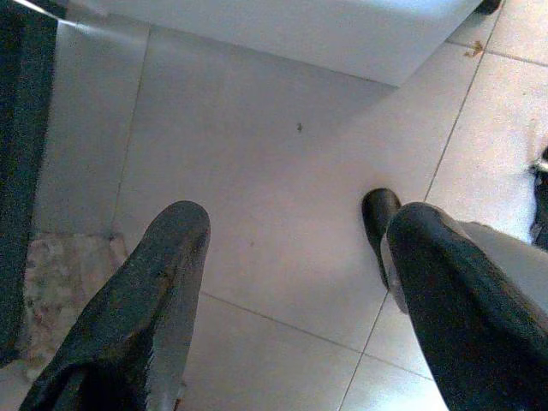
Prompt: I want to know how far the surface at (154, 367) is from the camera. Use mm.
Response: Close to 62mm.

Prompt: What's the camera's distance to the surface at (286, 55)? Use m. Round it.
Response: The camera is 0.58m from the surface at (286, 55).

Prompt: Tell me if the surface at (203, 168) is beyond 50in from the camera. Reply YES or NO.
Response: NO.

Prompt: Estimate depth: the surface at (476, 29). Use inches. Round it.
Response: Close to 22in.

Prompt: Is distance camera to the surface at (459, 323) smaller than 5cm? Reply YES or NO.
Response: NO.

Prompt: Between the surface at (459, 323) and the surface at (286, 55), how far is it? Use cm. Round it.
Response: I'd say 58cm.

